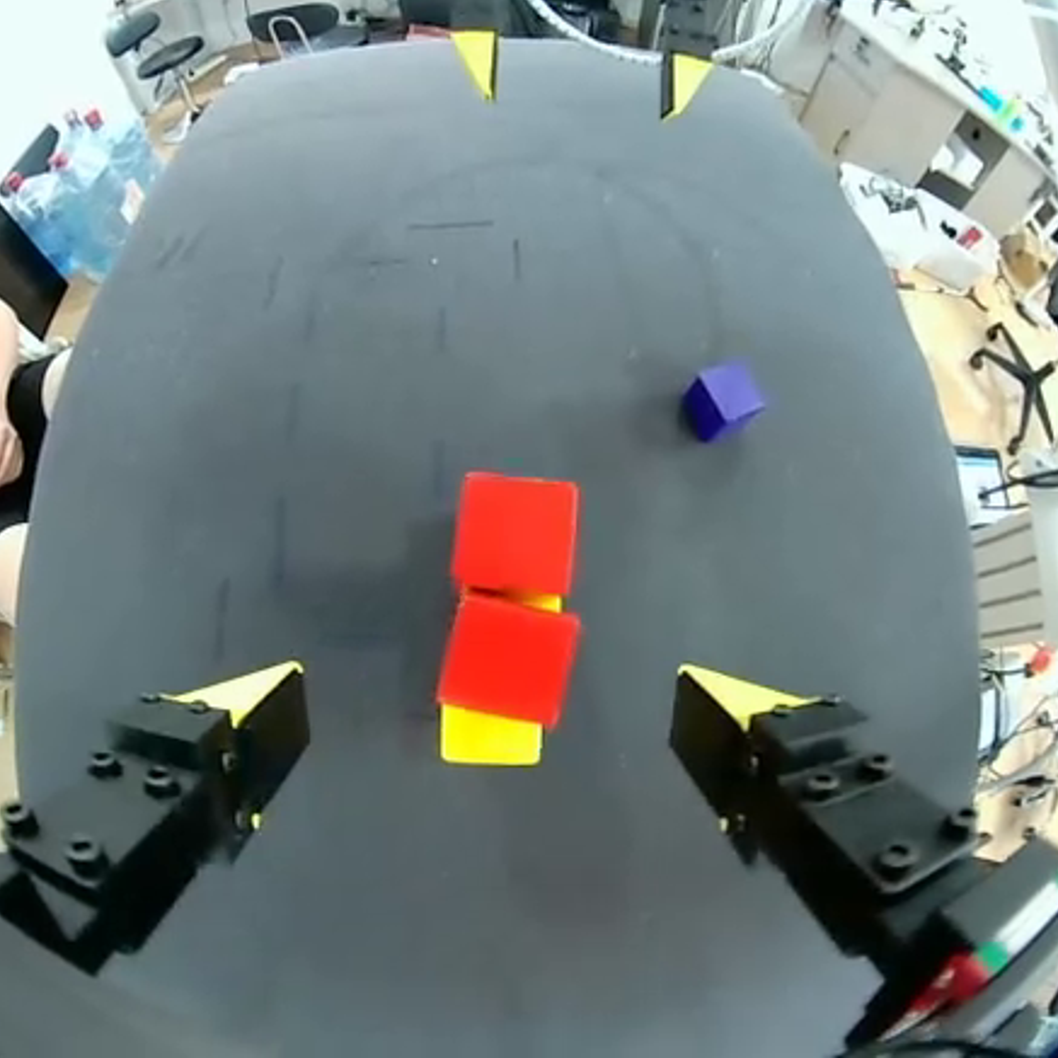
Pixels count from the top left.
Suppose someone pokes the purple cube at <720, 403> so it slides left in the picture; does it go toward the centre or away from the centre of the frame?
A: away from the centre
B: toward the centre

B: toward the centre

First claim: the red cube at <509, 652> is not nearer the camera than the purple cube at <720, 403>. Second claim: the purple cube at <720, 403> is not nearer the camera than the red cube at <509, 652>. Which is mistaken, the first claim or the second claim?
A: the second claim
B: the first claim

B: the first claim

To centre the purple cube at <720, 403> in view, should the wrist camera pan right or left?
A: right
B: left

A: right

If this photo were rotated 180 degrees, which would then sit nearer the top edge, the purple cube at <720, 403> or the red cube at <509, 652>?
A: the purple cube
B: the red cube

B: the red cube

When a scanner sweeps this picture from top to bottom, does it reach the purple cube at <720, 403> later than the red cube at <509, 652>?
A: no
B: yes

A: no

